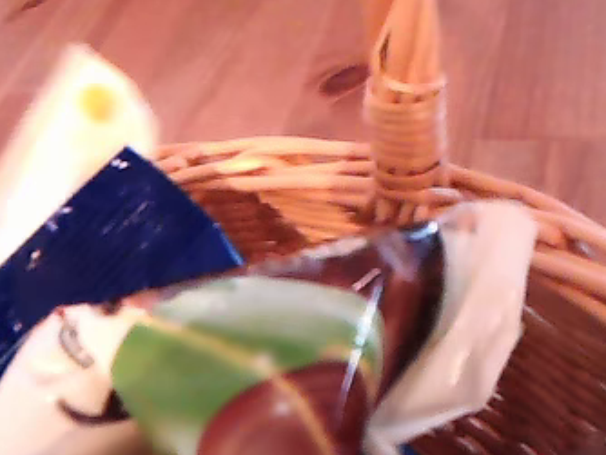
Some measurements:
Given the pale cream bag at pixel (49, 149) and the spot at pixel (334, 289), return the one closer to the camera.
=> the spot at pixel (334, 289)
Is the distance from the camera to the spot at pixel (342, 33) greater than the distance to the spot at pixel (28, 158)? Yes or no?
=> yes
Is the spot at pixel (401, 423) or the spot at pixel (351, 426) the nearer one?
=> the spot at pixel (351, 426)
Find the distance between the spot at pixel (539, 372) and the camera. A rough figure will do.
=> approximately 7 in
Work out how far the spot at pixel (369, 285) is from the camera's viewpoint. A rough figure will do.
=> approximately 4 in
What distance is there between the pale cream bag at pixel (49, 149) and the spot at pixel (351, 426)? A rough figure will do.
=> approximately 4 in
